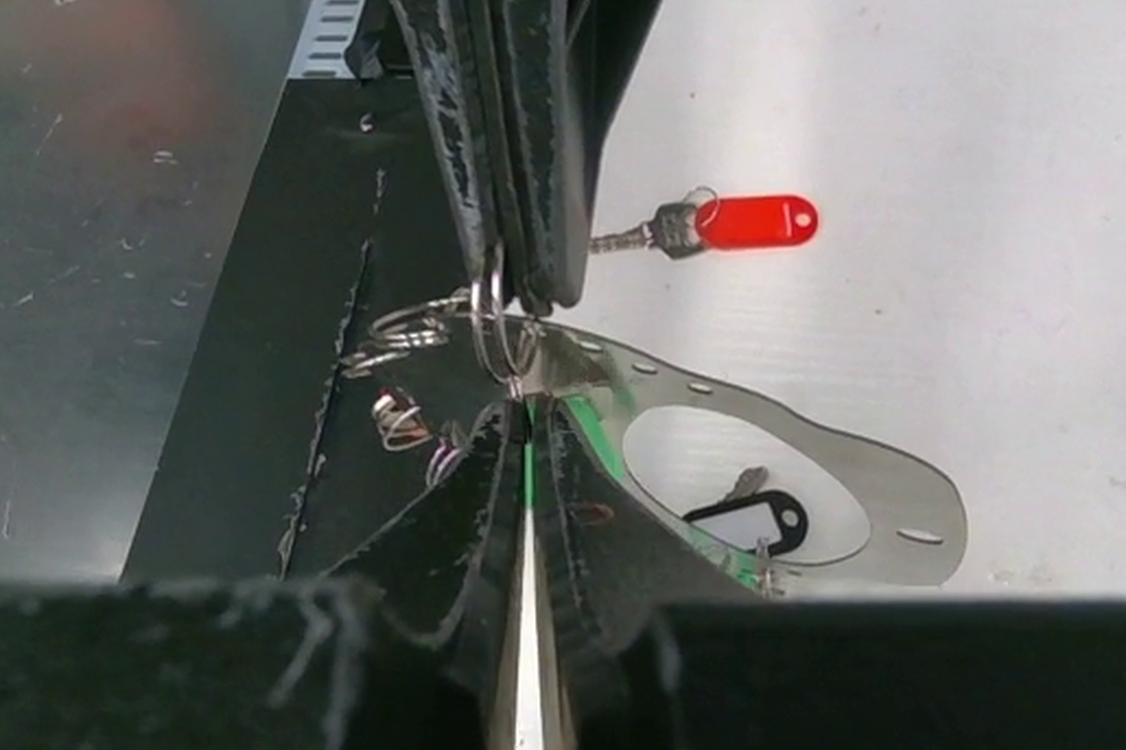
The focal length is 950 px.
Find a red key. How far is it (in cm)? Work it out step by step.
Pixel: (744, 224)
Opposite edges: (696, 224), (816, 219)
Apparent size = √((816 − 696)² + (224 − 219)²) = 120 px
Physical size ≈ 4.7 cm
Depth = focal length × physical size / apparent size = 950 × 4.7 / 120 = 37.2 cm
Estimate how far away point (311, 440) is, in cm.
37.0
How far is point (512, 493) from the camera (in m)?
0.110
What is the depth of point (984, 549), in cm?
31.4
